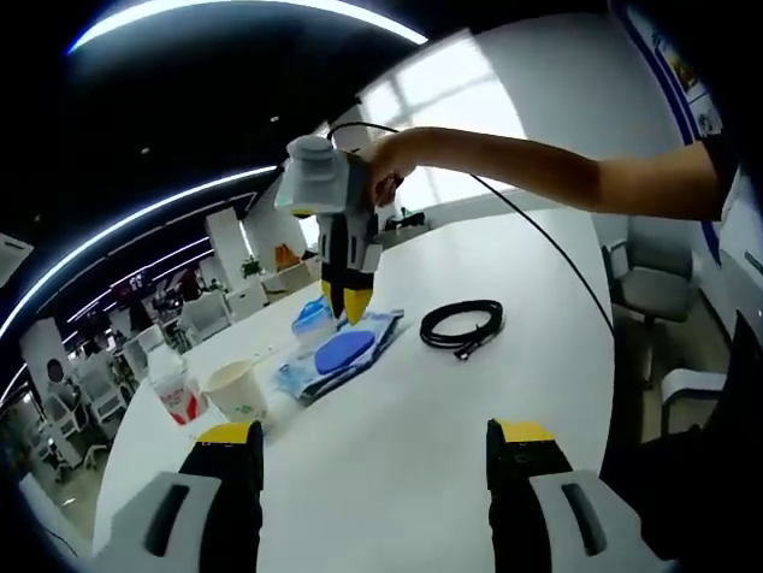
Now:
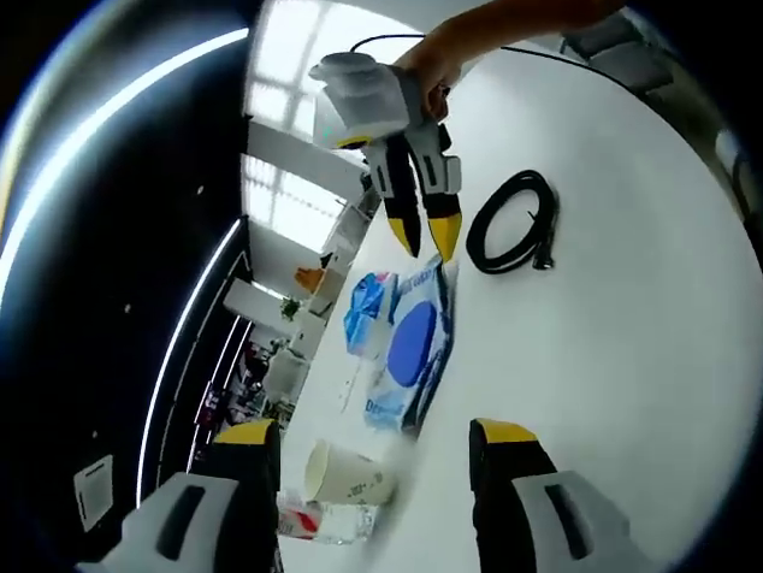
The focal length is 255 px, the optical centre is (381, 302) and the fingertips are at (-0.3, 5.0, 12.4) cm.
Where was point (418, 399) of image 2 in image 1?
[325, 383]
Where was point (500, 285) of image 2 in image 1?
[427, 352]
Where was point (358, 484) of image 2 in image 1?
[249, 406]
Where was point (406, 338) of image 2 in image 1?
[340, 345]
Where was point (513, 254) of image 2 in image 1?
[448, 339]
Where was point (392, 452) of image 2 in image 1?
[281, 406]
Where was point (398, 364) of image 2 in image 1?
[324, 357]
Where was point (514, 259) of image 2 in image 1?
[446, 342]
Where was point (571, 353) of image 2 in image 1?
[446, 408]
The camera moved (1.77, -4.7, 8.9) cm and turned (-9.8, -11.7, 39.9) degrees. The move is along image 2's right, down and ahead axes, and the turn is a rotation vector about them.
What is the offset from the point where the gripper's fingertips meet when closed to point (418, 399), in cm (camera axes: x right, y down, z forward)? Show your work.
Same point in image 1: (325, 383)
Lens distortion: small
Without the rotation = (325, 383) rotated by (9.8, 11.7, -39.9) degrees = (423, 339)
Parallax in y = 339 - 399 = -60 px
Pixels from centre = 339 - 302 = 37 px
Depth = (focal length * move down - pixels from centre * move ahead) / parallax = (255 * (-4.7) - 37 * 8.9) / (-60) = (-1198.5 - 329.3) / (-60) = -1527.8 / (-60) = 25.5 cm
Right of the camera ~ 4.0 cm
Down from the camera ~ 10.4 cm
Offset = (right, down, depth) - fingertips = (4.0, 10.4, 25.5) - (-0.3, 5.0, 12.4) = (4.3, 5.4, 13.1) cm
Would the fingertips close on that exact spot? no
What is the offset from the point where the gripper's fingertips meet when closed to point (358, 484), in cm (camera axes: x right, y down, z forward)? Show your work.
Same point in image 1: (249, 406)
Lens distortion: too large to triangulate
Estimated depth ~ 20.4 cm
Right of the camera ~ -2.3 cm
Down from the camera ~ 18.0 cm
Offset = (right, down, depth) - fingertips = (-2.3, 18.0, 20.4) - (-0.3, 5.0, 12.4) = (-2.0, 13.0, 8.0) cm
Would the fingertips close on that exact spot? no
